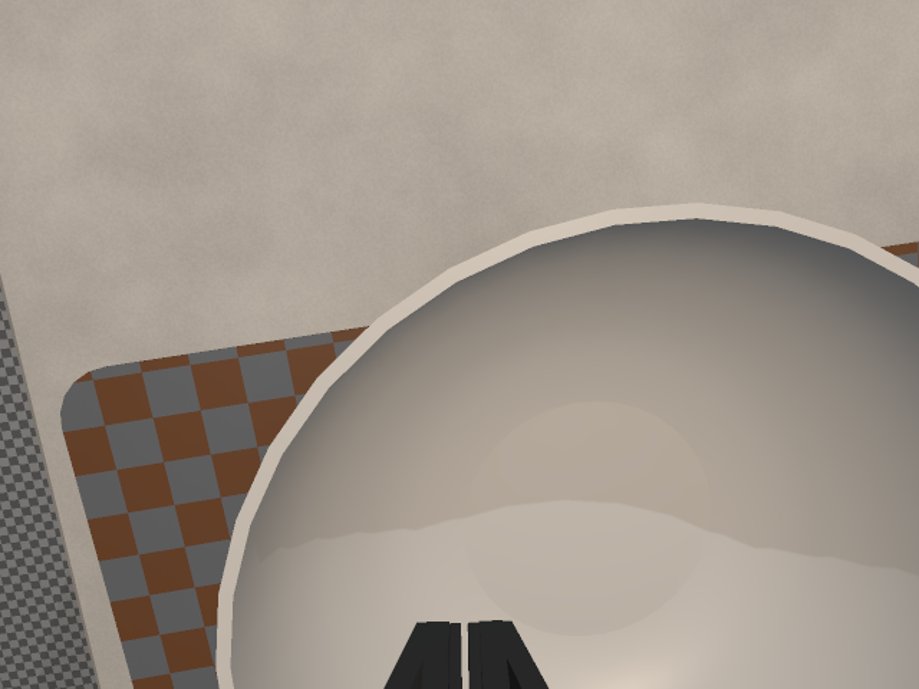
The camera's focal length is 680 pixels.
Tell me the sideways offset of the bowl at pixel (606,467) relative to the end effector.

4.5 cm right

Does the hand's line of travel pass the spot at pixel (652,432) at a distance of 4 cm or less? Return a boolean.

false

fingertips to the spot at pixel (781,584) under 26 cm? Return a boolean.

true

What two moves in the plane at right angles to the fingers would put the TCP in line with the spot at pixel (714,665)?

8.1 cm right, then 8.4 cm down

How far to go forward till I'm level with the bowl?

around 11.1 cm

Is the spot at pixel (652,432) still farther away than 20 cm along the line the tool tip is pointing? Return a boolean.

false

